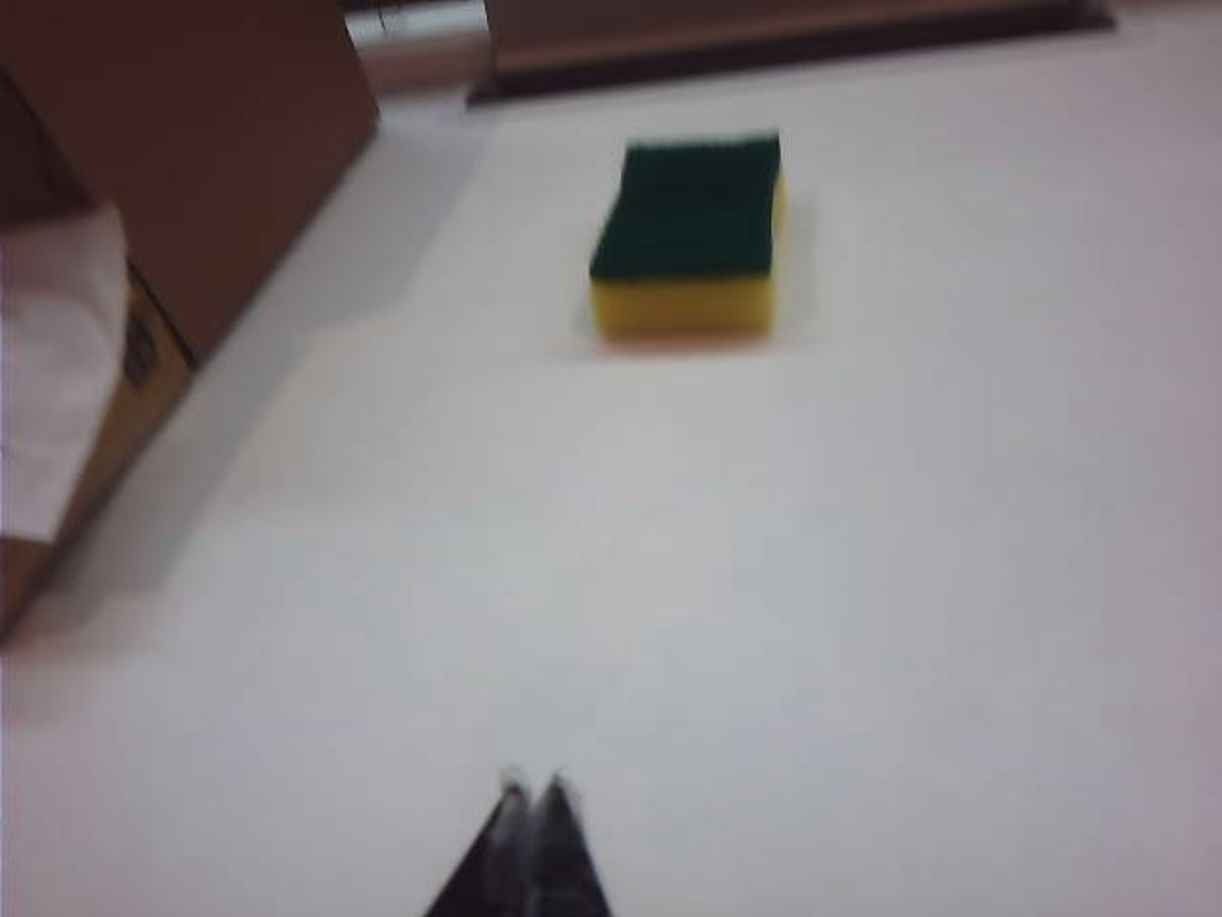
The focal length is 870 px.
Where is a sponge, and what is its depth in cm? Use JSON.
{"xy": [680, 262], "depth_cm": 32.7}
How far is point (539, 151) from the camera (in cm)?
47.9
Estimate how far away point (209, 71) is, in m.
0.38
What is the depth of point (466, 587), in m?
0.27
